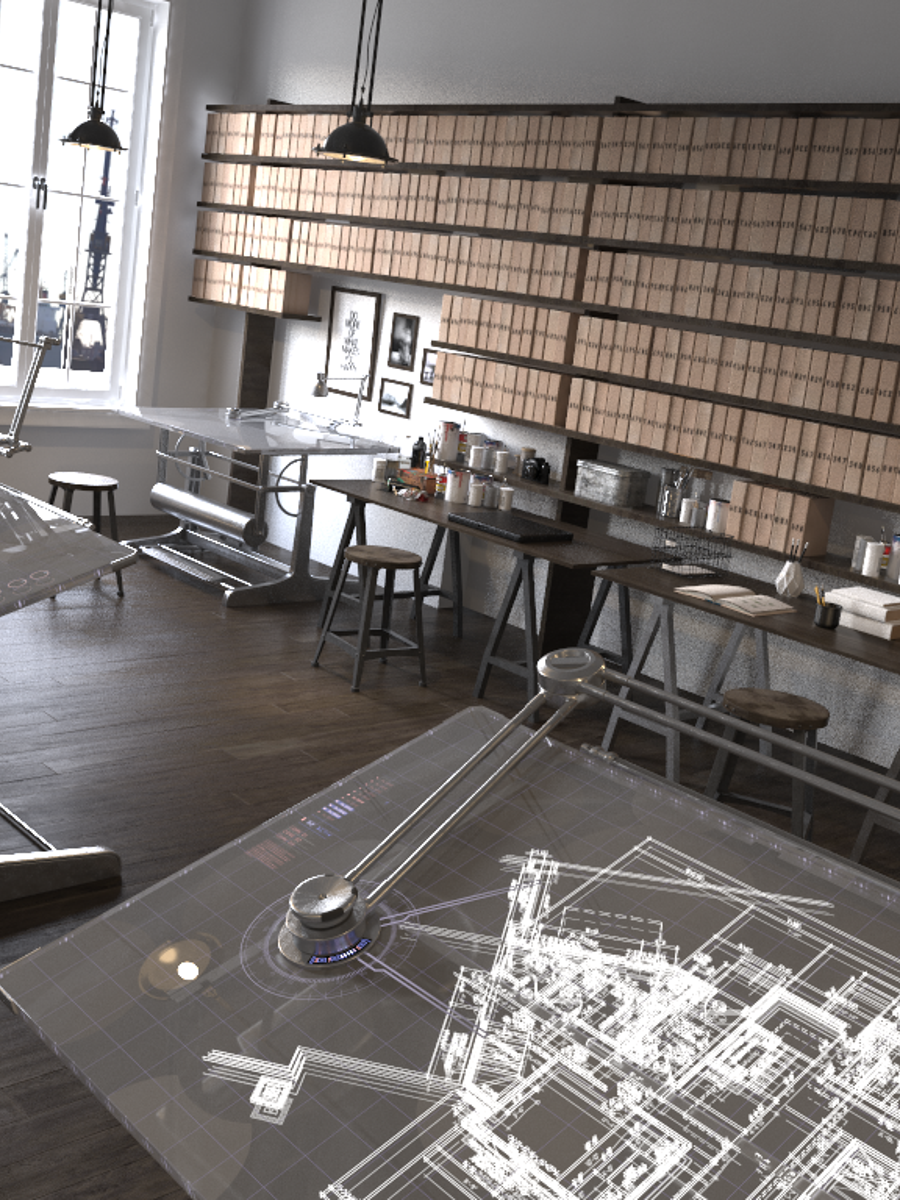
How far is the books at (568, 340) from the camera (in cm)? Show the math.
Endpoints: (570, 313), (562, 363)
Actual size ≈ 21.9 cm
Size in the image = √((570 - 562)² + (363 - 313)²) = 51 px
Focal length ≈ 1380 px
Distance = focal length · actual size / size in the image = 1380 · 21.9 / 51 = 592.6 cm
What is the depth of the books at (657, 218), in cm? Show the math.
Endpoints: (662, 187), (655, 242)
Actual size ≈ 22.6 cm
Size in the image = √((662 - 655)² + (242 - 187)²) = 55 px
Distance = focal length · actual size / size in the image = 1380 · 22.6 / 55 = 567.1 cm
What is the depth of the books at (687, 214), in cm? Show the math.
Endpoints: (688, 189), (685, 245)
Actual size ≈ 22.8 cm
Size in the image = √((688 - 685)² + (245 - 189)²) = 56 px
Distance = focal length · actual size / size in the image = 1380 · 22.8 / 56 = 561.9 cm
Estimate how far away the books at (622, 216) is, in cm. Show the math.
Endpoints: (625, 185), (617, 239)
Actual size ≈ 22.7 cm
Size in the image = √((625 - 617)² + (239 - 185)²) = 55 px
Distance = focal length · actual size / size in the image = 1380 · 22.7 / 55 = 569.6 cm
